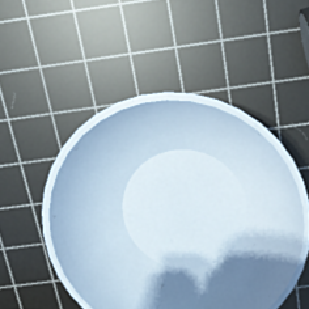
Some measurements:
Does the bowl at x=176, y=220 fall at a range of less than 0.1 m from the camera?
nope

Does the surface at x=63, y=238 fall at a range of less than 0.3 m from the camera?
yep

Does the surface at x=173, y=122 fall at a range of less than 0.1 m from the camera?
nope

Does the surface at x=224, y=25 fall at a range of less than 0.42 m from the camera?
yep

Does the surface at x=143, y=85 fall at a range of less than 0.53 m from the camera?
yep

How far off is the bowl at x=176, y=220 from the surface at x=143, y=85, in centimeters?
6.7 cm

